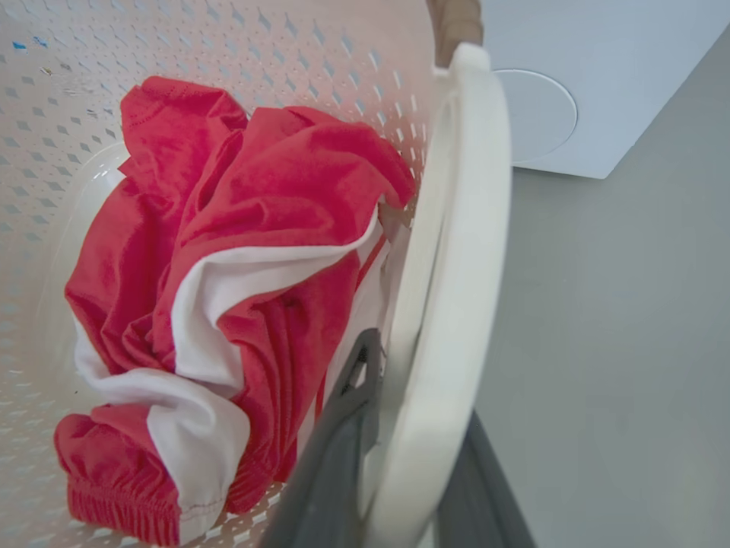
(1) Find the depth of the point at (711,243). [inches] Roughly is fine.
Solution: 13 inches.
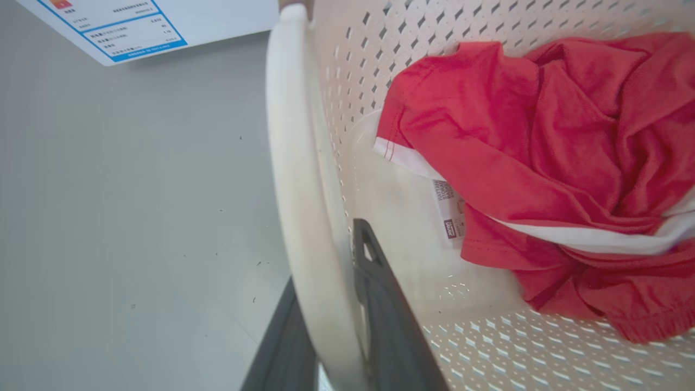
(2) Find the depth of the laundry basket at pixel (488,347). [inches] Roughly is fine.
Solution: 6 inches.
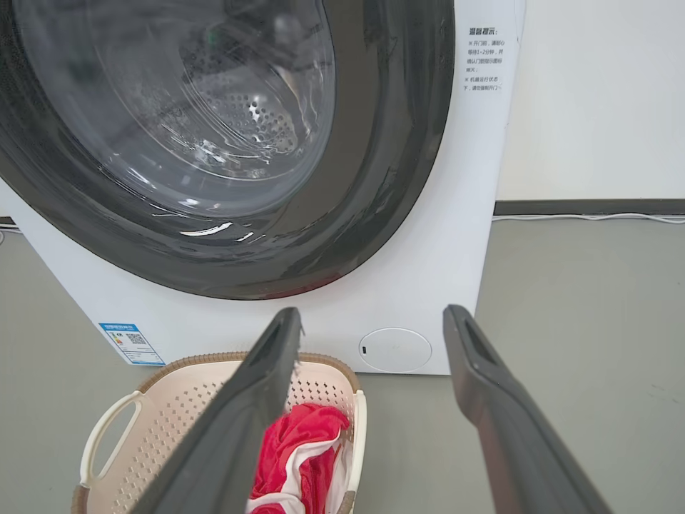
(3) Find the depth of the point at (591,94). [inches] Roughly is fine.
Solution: 25 inches.
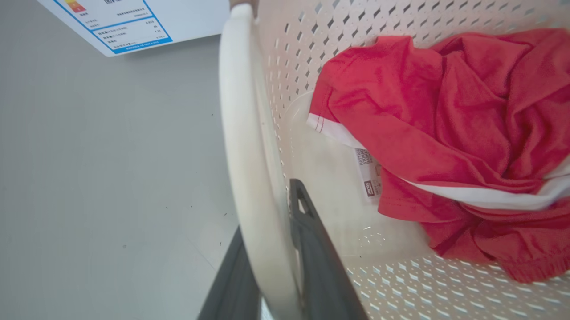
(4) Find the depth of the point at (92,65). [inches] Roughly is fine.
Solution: 10 inches.
